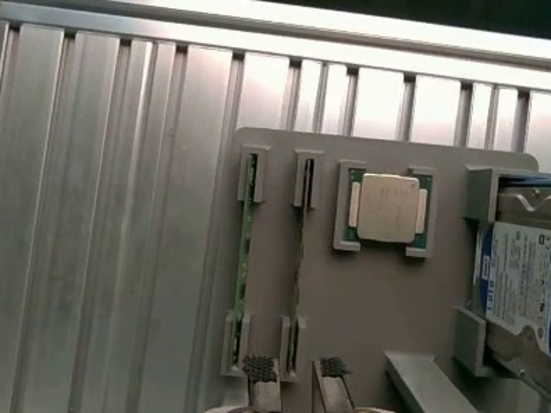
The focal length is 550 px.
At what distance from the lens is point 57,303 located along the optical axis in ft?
1.24

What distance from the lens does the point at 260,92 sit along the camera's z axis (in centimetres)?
37.4

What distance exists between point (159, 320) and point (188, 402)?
0.06 meters

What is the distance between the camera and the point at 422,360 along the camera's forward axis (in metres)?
0.37

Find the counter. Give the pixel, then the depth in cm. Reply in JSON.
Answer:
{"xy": [103, 244], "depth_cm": 37.6}

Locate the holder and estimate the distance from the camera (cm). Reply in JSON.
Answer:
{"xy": [381, 299], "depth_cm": 37.2}

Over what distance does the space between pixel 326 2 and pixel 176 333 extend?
3.272ft

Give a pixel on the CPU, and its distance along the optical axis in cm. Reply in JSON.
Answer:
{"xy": [384, 207], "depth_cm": 35.6}

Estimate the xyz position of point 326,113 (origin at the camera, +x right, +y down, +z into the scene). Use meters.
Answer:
(0.035, -0.064, 0.375)

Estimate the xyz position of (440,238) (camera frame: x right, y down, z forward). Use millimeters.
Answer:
(110, 21, 370)

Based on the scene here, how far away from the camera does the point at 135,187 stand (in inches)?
14.79

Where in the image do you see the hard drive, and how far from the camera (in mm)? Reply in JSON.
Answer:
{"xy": [541, 295], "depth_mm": 277}

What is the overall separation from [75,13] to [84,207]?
13.6 centimetres

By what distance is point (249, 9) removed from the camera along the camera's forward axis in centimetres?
37.1

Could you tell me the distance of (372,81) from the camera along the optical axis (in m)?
0.38

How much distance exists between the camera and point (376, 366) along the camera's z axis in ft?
1.23

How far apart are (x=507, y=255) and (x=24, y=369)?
0.32 m

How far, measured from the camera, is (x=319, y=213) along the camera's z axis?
1.211ft
